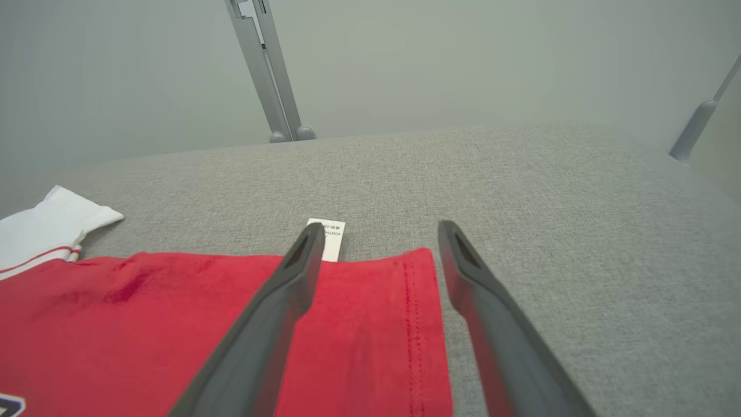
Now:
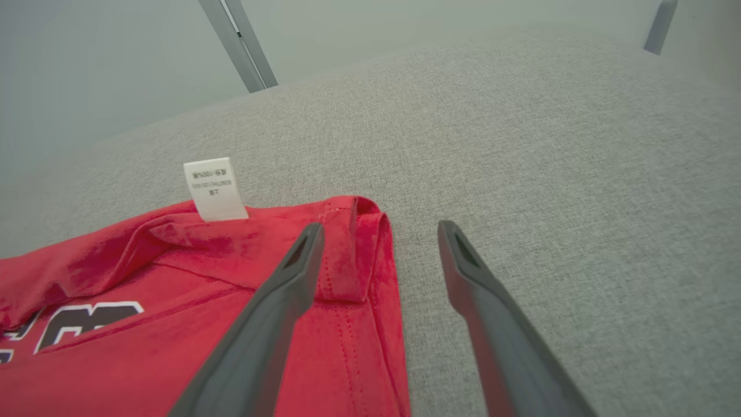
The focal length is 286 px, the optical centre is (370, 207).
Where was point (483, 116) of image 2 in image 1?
[565, 278]
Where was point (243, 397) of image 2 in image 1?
on the gripper
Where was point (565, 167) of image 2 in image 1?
[679, 399]
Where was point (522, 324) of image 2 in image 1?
on the gripper
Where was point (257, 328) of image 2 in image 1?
on the gripper
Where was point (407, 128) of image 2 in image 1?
hidden
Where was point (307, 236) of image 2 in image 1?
on the gripper
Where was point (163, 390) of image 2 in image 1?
out of view
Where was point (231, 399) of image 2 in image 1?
on the gripper
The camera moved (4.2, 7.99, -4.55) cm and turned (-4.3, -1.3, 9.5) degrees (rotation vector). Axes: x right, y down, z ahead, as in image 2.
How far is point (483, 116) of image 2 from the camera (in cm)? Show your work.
Same point in image 1: (565, 278)
Lens distortion: small
Without the rotation = (565, 278) rotated by (4.3, 1.3, -9.5) degrees = (580, 223)
Shift in y = 223 - 116 = 107 px
Pixels from centre = 223 - 207 = 16 px
Depth = (focal length * move down - pixels from centre * move ahead) / shift = (286 * 7.99 - 16 * (-4.55)) / 107 = (2285.14 - (-72.8)) / 107 = 2357.94 / 107 = 22.0 cm
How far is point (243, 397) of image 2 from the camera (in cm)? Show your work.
Same point in image 1: it moves with the camera, so can't triangulate
Estimated depth ~ 5.3 cm
